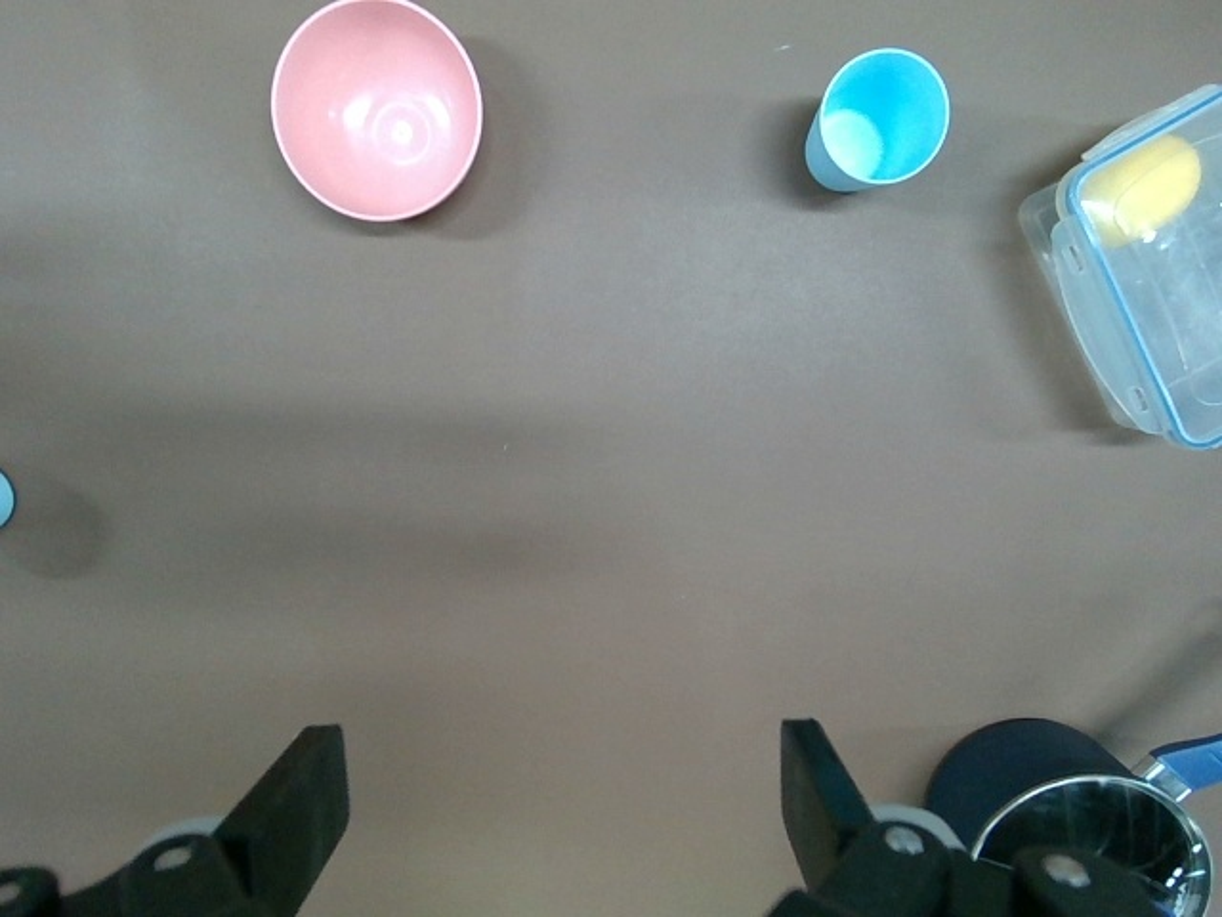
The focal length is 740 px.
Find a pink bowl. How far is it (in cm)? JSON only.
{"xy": [377, 107], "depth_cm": 49.5}
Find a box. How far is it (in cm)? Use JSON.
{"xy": [1144, 287], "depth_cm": 45.9}
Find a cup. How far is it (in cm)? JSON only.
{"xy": [879, 119], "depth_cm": 49.0}
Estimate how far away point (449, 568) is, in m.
0.57
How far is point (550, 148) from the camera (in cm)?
51.3
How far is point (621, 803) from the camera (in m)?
0.60
